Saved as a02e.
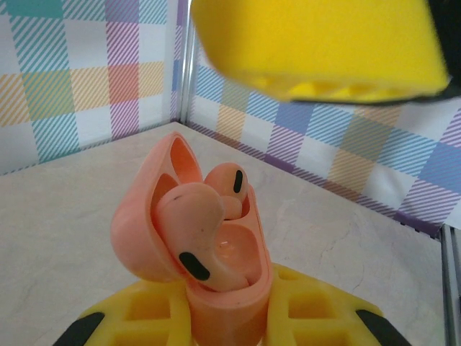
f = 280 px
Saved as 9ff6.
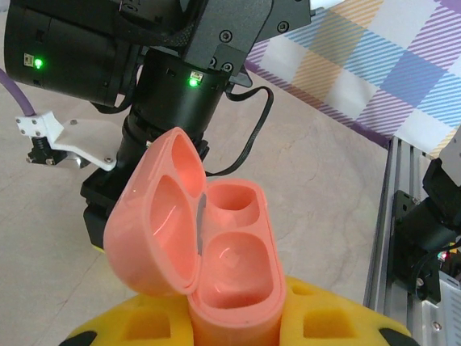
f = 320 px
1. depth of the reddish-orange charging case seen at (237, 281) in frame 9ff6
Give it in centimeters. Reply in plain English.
7.2 cm.
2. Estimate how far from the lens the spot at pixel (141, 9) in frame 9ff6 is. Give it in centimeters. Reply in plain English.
Depth: 17.5 cm.
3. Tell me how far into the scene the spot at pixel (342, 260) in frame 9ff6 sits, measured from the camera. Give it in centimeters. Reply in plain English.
That's 39.8 cm.
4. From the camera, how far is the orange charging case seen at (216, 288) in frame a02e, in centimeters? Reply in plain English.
It's 6.1 cm away.
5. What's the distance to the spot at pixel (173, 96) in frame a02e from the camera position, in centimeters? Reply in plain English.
About 84.4 cm from the camera.
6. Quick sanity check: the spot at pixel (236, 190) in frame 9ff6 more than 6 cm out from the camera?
Yes.
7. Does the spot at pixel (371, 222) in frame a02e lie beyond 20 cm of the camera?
Yes.
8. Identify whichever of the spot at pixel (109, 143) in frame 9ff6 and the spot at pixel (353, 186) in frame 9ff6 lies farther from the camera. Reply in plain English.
The spot at pixel (353, 186) in frame 9ff6 is the more distant one.
